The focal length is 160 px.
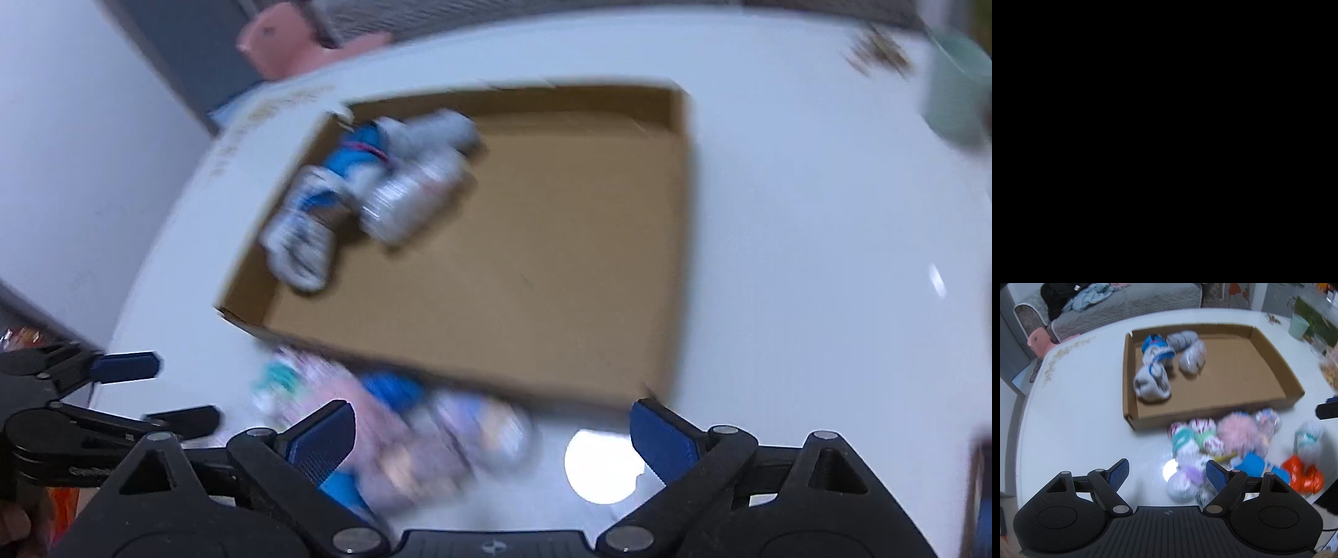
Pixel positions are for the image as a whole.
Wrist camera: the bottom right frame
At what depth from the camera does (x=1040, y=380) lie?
0.328 metres

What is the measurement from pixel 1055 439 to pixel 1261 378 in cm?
42.8

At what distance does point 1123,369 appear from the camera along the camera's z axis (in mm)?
241

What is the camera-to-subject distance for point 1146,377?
0.738 ft

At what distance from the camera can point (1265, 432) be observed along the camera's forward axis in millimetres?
206

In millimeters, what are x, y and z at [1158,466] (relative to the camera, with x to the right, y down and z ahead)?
(-14, 53, 225)

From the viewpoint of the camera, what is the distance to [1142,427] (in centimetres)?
23.3

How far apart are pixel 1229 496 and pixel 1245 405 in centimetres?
17.7

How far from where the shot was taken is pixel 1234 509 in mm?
59

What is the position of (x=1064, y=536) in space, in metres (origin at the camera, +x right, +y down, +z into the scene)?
(-0.038, 0.039, 0.038)

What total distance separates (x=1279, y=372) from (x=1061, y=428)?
0.456 m

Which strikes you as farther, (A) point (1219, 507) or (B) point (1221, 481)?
(B) point (1221, 481)

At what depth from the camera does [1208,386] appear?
266 millimetres

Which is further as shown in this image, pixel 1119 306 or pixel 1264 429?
pixel 1119 306

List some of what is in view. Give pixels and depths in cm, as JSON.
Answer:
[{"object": "cardboard tray", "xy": [1129, 371], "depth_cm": 24.8}]

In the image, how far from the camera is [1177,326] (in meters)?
0.293

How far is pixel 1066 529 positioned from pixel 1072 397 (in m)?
0.312

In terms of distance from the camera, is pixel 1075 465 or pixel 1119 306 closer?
pixel 1075 465
